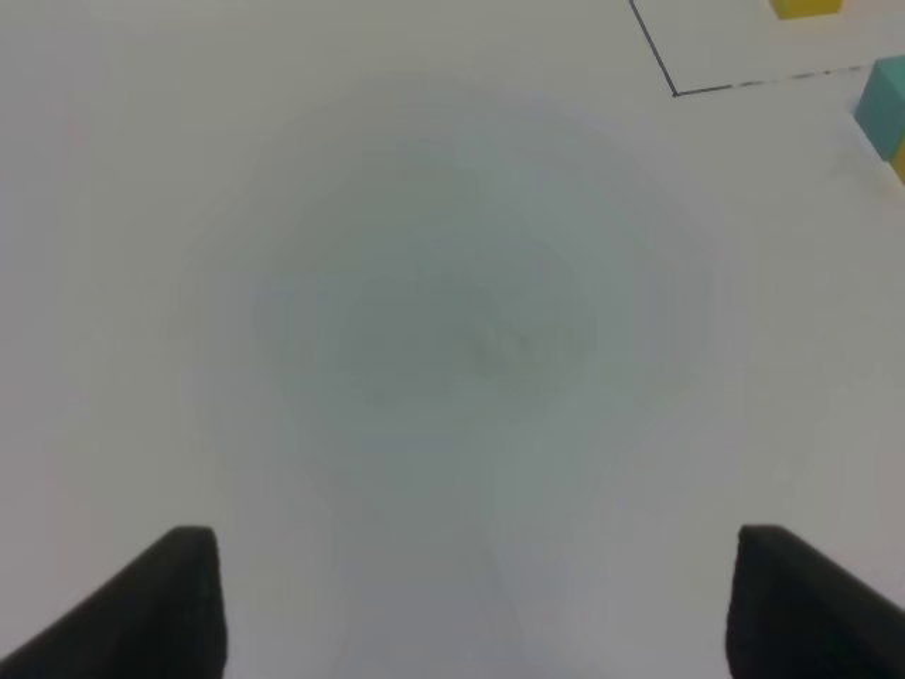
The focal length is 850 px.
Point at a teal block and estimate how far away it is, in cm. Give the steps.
Position in the image: (881, 106)
Endpoints: (880, 60), (880, 154)
Apparent size = 154 - 60 = 94 px
Actual size ≈ 5.4 cm
Depth = focal length × actual size / apparent size = 850 × 5.4 / 94 = 48.8 cm
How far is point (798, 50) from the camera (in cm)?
54.3
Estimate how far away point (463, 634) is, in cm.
33.6
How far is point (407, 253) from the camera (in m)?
0.447
